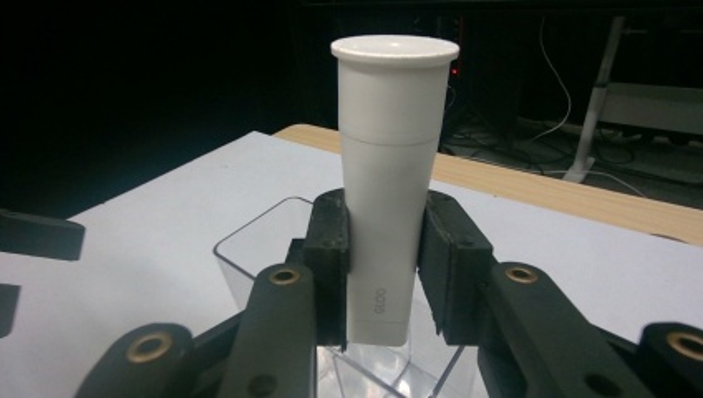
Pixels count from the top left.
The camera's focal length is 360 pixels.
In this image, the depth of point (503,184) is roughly 412 mm.
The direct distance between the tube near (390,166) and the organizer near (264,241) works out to 141 mm.
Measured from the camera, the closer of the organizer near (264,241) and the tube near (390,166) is the tube.
